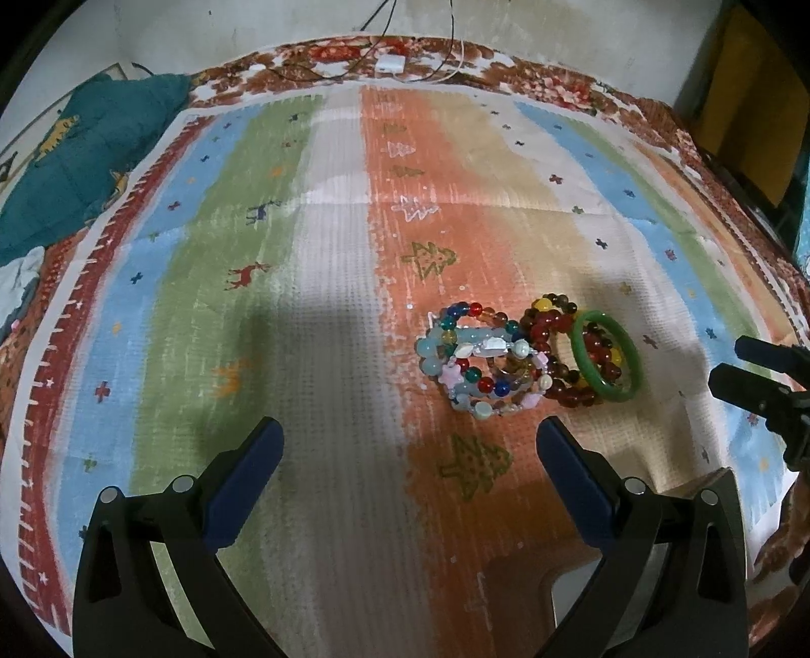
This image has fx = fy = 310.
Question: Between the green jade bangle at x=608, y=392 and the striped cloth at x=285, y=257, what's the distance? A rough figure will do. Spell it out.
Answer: twenty-five centimetres

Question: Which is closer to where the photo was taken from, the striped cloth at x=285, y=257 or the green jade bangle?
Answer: the green jade bangle

